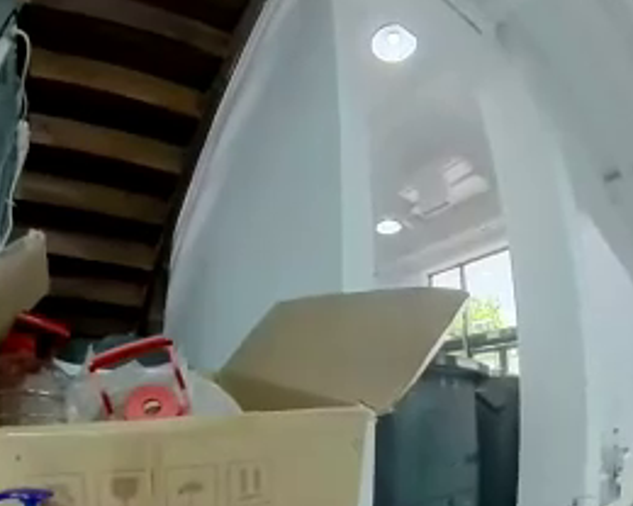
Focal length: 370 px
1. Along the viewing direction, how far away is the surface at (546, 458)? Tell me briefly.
Estimated at 3.3 ft.
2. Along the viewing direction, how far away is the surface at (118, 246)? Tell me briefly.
Estimated at 6.1 ft.
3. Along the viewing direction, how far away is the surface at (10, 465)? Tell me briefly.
Estimated at 0.7 ft.
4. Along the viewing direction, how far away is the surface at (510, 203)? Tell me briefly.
Estimated at 4.8 ft.
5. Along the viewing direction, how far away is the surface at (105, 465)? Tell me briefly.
Estimated at 0.8 ft.
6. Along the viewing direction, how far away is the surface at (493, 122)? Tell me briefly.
Estimated at 5.4 ft.
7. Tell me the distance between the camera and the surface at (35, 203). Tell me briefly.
That's 5.0 ft.
